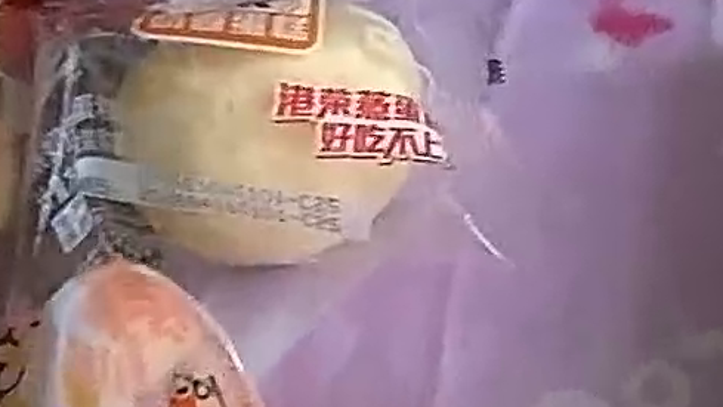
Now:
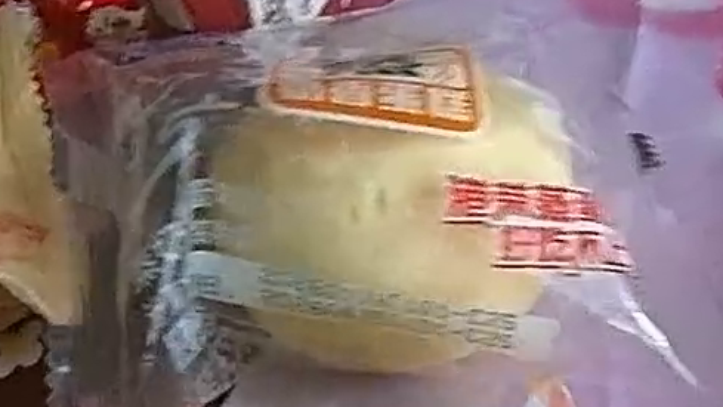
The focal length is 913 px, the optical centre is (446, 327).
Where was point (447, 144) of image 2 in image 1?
[285, 59]
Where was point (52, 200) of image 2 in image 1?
out of view
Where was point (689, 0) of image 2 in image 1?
out of view
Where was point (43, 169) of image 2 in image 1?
out of view
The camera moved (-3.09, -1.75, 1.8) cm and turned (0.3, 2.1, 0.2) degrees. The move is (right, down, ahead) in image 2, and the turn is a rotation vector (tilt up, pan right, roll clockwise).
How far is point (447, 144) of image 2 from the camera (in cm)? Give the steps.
Match in image 1: (285, 59)
Lens distortion: too large to triangulate
Depth by eye ≈ 12.0 cm
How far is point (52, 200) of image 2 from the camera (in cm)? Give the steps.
Match in image 1: out of view, so can't triangulate
Depth by eye ≈ 14.6 cm
